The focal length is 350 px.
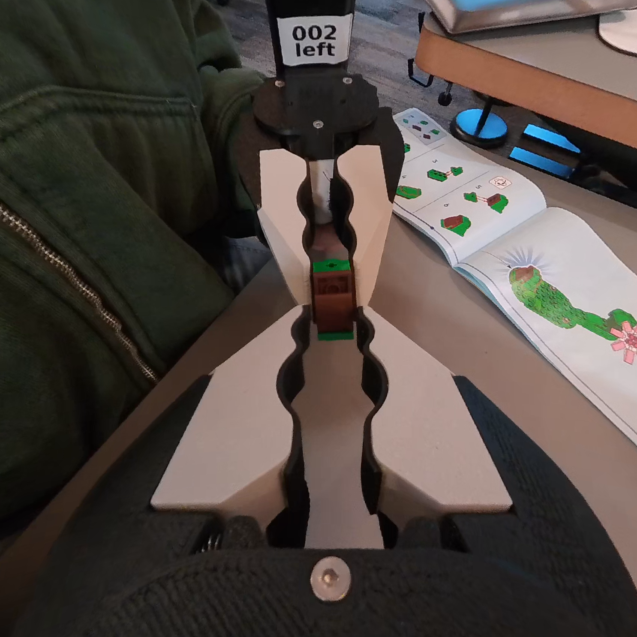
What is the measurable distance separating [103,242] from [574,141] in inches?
16.65

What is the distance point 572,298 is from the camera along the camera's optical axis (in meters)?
0.274

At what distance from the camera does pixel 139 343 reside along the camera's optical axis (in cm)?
22.7

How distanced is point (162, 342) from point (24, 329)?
3.46 inches

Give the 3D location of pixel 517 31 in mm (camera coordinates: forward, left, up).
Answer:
(334, -188, 267)

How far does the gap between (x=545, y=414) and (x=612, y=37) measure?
14.07 inches

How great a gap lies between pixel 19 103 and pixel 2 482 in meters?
0.171

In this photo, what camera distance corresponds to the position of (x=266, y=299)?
0.283 meters

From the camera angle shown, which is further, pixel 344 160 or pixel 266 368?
pixel 344 160

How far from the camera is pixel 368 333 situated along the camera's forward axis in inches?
4.59

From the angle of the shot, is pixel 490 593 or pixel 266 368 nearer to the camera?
pixel 490 593

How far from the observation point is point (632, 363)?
24.8 cm

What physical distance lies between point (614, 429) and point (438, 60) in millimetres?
355

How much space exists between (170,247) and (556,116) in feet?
1.159

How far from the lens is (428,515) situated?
0.061 meters

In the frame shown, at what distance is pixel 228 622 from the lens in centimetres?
4.4

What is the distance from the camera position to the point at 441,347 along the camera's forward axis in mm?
259

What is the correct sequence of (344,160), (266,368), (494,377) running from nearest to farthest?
(266,368) → (344,160) → (494,377)

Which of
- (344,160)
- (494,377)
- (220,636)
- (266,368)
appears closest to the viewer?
(220,636)

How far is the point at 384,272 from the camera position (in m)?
0.294

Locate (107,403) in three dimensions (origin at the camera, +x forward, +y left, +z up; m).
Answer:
(0.220, 0.131, -0.055)

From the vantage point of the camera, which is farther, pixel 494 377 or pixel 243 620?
pixel 494 377

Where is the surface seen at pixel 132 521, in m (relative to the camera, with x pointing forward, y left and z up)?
(0.061, 0.033, -0.036)
